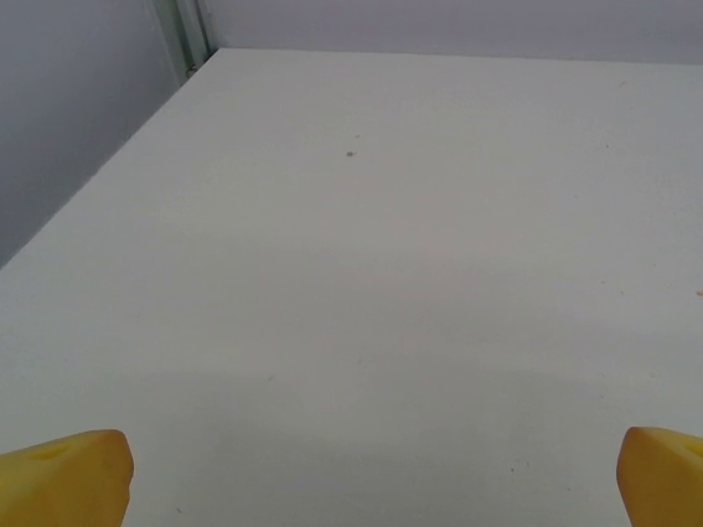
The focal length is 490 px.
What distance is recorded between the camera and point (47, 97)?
1.105ft

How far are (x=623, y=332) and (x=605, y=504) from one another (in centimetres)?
7.3

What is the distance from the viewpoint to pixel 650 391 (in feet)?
0.582

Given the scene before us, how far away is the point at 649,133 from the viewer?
0.305 metres

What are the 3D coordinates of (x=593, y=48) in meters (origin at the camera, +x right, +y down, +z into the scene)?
(0.191, -0.169, 0.383)

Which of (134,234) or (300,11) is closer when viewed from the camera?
(134,234)

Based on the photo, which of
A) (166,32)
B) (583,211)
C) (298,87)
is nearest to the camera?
(583,211)

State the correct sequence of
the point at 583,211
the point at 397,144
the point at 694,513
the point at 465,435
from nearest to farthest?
1. the point at 694,513
2. the point at 465,435
3. the point at 583,211
4. the point at 397,144

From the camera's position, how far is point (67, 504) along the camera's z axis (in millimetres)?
76

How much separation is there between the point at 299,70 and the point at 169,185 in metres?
0.166

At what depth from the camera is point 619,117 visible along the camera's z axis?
32.1cm

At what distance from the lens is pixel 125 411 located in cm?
18.0

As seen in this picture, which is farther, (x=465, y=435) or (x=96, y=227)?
(x=96, y=227)

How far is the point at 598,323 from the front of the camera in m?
0.200

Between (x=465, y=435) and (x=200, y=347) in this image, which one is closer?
(x=465, y=435)

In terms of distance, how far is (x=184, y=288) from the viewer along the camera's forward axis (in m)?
0.224

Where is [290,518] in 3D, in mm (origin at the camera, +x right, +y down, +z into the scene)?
(-19, 81, 151)

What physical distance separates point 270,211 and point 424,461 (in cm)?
15.3

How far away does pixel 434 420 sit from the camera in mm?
173

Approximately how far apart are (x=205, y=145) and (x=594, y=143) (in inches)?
9.56

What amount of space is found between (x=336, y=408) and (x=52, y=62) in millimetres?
323

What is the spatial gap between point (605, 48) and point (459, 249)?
26.4cm

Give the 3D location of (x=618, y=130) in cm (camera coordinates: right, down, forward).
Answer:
(16.9, -8.4, 30.8)
